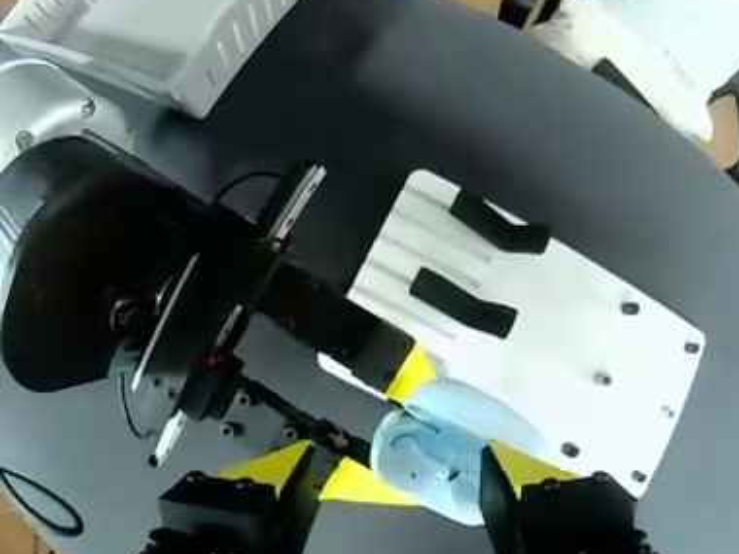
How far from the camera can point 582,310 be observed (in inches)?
10.97

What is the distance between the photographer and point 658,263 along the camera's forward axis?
0.954 ft

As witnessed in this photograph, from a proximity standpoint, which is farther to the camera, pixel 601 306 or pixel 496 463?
pixel 601 306

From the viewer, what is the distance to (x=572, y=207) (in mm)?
297

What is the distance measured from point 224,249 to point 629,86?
719 millimetres

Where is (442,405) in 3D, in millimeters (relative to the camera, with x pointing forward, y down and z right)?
(116, 38, 21)

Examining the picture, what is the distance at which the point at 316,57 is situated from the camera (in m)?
0.316

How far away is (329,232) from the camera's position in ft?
0.972

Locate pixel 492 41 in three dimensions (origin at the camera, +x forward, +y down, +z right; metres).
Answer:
(0.319, -0.217, 0.106)

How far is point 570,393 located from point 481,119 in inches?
8.90

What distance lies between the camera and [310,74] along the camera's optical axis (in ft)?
1.029

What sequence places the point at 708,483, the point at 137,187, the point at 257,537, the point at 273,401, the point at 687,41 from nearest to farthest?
the point at 257,537 < the point at 137,187 < the point at 273,401 < the point at 708,483 < the point at 687,41

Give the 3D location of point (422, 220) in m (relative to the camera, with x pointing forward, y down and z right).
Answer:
(0.287, -0.040, 0.037)

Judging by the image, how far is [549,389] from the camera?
0.891 ft

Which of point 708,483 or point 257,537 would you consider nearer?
point 257,537

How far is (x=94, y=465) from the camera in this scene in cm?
27.3

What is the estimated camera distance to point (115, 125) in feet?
0.510

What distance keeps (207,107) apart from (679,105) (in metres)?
0.736

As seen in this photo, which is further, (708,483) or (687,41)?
(687,41)

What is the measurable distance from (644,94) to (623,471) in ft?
2.052

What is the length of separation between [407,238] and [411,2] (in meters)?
0.236

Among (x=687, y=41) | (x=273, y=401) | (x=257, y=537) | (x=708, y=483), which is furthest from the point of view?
(x=687, y=41)

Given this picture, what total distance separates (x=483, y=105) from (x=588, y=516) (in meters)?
0.315
